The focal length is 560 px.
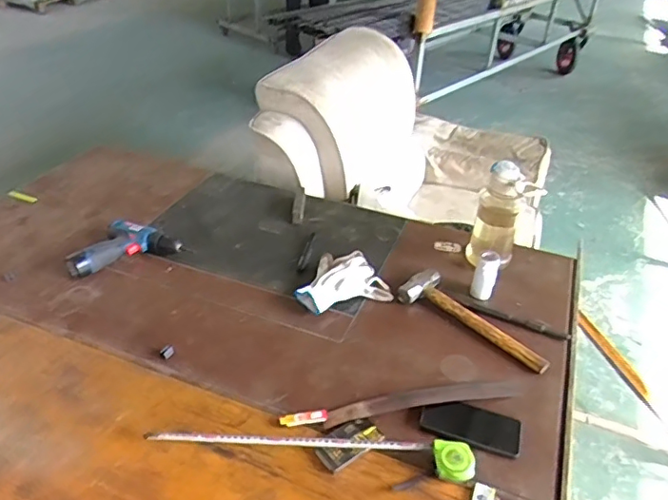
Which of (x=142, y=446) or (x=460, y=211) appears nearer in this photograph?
(x=142, y=446)

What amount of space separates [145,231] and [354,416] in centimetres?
63.7

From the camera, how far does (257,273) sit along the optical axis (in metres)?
1.32

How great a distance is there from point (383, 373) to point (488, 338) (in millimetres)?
234

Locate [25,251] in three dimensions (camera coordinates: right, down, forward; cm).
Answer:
(-71.8, 0.3, 130.1)

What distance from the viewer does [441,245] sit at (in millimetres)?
1323

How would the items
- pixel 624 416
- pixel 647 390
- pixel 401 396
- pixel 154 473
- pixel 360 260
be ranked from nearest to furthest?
pixel 154 473 < pixel 401 396 < pixel 360 260 < pixel 624 416 < pixel 647 390

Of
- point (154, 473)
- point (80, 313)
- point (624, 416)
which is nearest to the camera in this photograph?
point (154, 473)

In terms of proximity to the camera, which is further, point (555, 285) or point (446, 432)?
point (555, 285)

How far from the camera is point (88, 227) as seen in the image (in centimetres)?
137.1

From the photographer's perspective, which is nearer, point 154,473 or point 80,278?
point 154,473

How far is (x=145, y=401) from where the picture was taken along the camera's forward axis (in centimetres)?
91.6

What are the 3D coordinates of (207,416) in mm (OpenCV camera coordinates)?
(-204, 270, 904)

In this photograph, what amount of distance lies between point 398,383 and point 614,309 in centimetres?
170.0

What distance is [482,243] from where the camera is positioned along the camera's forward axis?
126.9 centimetres

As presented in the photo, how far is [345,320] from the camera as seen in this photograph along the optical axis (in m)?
1.12

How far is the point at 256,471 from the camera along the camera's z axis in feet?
2.73

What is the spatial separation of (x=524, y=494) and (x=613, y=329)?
5.428 ft

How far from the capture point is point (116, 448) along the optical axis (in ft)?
2.79

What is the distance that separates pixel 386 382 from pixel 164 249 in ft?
1.89

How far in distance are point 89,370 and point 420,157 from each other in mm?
1680

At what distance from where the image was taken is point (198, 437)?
0.85 m

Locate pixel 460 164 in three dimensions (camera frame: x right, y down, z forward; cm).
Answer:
(51.5, -34.8, 228.4)
